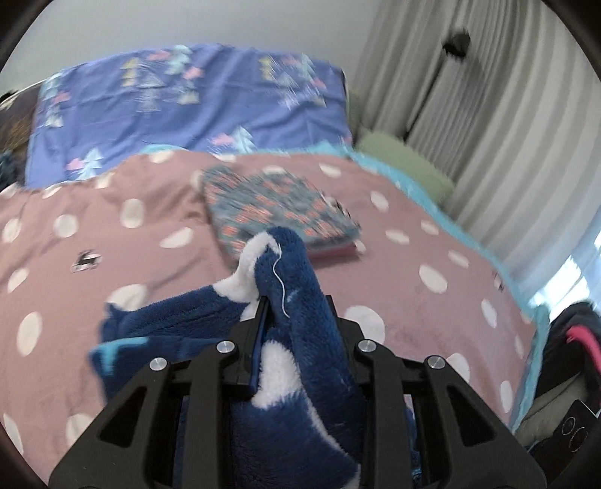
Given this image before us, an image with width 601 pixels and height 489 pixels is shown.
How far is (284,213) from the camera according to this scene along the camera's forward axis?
365 millimetres

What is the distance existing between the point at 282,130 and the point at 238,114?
0.659 feet

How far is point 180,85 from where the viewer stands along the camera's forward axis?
25.09 inches

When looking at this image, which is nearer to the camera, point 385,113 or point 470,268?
point 470,268

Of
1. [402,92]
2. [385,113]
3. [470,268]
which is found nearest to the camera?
[470,268]

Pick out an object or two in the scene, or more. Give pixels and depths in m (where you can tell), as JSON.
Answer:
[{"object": "green cushion", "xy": [406, 158], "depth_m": 0.952}, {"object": "purple-blue patterned pillow", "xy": [188, 102], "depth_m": 0.680}, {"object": "grey curtain", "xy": [488, 94]}, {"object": "dark blue fleece garment", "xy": [301, 376], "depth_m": 0.073}, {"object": "pink strap", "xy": [579, 339]}]

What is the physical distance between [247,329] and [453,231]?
84.9cm

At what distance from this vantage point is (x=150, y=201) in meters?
0.450

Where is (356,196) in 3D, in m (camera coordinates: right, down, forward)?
(0.173, -0.147, 0.668)

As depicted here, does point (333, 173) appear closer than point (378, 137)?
Yes

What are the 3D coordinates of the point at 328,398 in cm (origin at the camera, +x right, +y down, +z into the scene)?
(1.0, 5.1, 6.5)

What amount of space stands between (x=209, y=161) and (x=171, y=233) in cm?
24.1

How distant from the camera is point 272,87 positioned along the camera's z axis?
2.740 ft

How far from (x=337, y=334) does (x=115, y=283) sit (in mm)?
336

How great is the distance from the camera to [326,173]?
69.7cm

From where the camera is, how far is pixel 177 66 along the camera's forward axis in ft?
1.950

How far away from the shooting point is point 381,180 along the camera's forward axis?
2.527 ft

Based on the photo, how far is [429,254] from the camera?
0.492 m
